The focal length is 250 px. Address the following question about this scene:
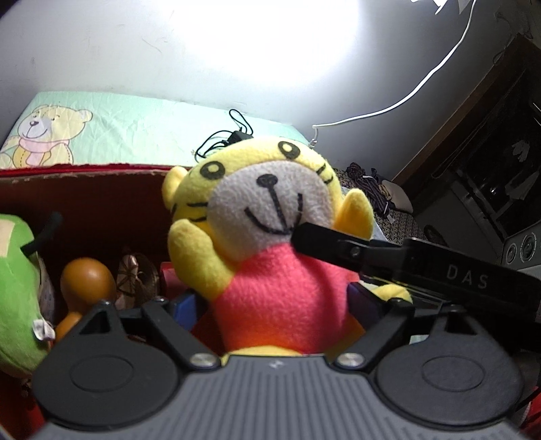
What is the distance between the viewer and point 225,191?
0.414 feet

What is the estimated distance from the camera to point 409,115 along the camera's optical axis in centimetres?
96.8

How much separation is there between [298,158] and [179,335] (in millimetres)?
111

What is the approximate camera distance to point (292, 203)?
0.437 feet

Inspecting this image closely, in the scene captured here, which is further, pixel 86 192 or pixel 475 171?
pixel 475 171

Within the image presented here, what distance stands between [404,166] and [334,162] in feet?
1.95

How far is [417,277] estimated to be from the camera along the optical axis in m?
0.09

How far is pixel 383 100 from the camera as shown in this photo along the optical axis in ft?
2.68

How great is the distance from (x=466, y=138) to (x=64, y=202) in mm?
1842

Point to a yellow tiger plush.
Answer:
(271, 216)

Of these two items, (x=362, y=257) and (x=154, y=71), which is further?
(x=154, y=71)

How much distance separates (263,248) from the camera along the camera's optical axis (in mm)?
127

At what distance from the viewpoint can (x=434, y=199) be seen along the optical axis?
2209 mm

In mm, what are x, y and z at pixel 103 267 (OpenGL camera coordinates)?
(-153, -37, -179)

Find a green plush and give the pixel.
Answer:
[17, 287]

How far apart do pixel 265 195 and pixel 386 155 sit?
1221mm

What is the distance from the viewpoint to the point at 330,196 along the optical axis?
0.15 meters

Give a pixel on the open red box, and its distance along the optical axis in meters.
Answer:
(101,203), 0.164 meters

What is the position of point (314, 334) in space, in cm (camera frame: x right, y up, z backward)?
(1.8, -5.6, -11.9)
